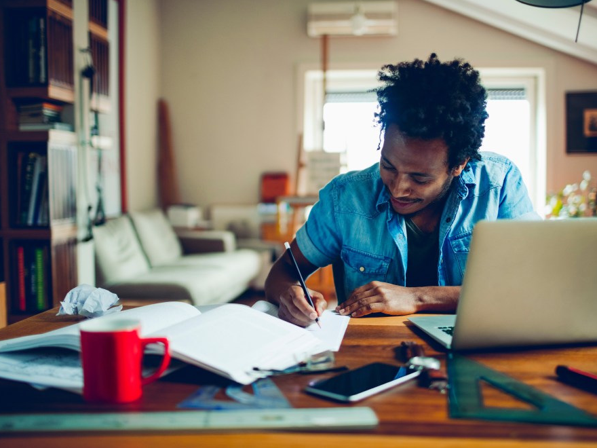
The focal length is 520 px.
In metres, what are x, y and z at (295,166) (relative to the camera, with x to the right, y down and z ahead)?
(-0.03, -0.55, 4.97)

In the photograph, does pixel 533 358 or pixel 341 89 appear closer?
pixel 533 358

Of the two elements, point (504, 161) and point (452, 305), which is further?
point (504, 161)

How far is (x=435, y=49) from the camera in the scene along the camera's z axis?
4677 mm

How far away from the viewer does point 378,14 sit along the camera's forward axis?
4.52 meters

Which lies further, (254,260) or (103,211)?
(254,260)

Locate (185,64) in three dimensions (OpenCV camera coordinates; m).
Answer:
(-1.08, -1.53, 5.05)

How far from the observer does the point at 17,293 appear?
292 centimetres

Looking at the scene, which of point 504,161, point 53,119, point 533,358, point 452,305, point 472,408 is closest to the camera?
point 472,408

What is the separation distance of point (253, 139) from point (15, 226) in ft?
8.24

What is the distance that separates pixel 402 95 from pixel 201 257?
3.10 metres

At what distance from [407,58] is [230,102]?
170cm

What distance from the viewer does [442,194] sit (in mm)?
1440

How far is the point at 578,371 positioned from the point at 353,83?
4546mm

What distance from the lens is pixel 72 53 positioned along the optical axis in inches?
123

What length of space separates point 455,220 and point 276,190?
3.53 metres

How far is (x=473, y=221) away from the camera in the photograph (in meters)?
1.46

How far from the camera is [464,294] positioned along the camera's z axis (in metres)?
0.82

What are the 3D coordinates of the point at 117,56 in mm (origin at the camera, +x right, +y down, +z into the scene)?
(-1421, -1317, 4142)

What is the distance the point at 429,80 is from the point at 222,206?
388 cm

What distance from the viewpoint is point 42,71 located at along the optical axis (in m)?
2.87

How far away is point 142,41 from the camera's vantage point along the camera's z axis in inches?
183

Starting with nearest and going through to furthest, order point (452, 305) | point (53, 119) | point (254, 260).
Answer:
1. point (452, 305)
2. point (53, 119)
3. point (254, 260)
